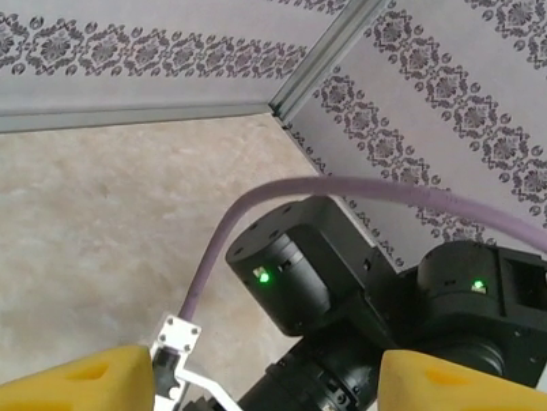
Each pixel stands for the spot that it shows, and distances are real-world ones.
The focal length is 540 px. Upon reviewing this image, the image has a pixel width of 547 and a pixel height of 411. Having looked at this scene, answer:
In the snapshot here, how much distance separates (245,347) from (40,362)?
19.2 cm

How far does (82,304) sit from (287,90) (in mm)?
567

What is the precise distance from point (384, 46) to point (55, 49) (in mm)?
497

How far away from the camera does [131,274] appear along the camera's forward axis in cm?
49.2

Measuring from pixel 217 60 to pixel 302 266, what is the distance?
0.49 meters

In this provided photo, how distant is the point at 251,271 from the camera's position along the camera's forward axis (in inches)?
11.61

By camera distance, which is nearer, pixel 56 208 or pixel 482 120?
pixel 56 208

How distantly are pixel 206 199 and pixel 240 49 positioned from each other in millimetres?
235

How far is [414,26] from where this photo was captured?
30.88 inches

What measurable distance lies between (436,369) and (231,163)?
0.63 metres

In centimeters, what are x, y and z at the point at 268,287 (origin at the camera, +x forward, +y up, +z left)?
(29.5, -4.5, 0.3)

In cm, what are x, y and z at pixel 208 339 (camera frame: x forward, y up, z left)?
(49.9, -12.3, 6.0)

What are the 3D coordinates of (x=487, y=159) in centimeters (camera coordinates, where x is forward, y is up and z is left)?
(75.9, 6.5, -30.3)

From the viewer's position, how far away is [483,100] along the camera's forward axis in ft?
2.45

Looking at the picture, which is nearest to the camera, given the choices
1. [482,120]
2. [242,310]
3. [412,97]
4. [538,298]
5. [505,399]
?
[505,399]

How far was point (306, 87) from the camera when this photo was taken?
89.1 cm

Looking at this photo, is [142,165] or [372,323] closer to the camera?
[372,323]

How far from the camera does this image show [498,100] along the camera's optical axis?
2.413ft

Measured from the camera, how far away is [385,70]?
82.3 centimetres

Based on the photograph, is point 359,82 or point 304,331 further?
point 359,82

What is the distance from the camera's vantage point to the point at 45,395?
7.3 cm

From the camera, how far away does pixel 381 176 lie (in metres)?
0.86

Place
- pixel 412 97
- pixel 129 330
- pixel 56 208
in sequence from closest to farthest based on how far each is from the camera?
pixel 129 330
pixel 56 208
pixel 412 97
